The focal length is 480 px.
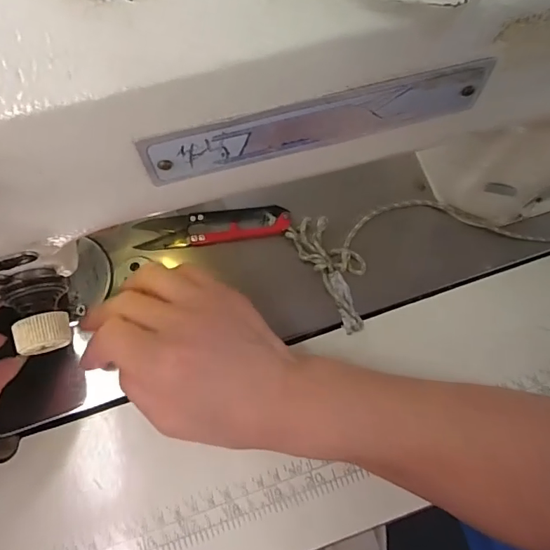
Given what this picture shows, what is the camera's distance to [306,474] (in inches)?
11.80

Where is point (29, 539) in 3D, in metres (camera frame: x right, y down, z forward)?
(-0.142, 0.152, 0.292)

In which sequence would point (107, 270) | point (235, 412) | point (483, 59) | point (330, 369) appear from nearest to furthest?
point (483, 59) → point (235, 412) → point (330, 369) → point (107, 270)

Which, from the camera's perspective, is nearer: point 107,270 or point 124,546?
point 124,546

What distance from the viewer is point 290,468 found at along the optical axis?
300 millimetres

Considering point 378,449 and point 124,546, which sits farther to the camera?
point 124,546

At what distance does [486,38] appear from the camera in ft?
0.423

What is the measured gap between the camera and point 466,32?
0.126m

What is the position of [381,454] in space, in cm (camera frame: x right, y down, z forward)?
(5.6, 9.3, 25.8)

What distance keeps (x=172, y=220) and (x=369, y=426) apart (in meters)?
0.183

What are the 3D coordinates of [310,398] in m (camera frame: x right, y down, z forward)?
(0.019, 0.065, 0.260)

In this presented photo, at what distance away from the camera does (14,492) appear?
29.9cm

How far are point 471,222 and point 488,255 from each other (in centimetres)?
3.3

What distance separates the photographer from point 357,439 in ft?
0.850

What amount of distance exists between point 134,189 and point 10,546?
25.6 cm

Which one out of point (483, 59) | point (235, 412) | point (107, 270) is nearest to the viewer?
point (483, 59)

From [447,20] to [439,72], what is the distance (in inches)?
0.70

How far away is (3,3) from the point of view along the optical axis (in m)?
0.114

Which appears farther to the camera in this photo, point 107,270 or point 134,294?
point 107,270

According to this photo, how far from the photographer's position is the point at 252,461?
0.302 metres

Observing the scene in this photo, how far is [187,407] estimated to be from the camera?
250 millimetres

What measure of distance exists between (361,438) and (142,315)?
0.135 m

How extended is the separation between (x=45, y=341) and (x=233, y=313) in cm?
10.8
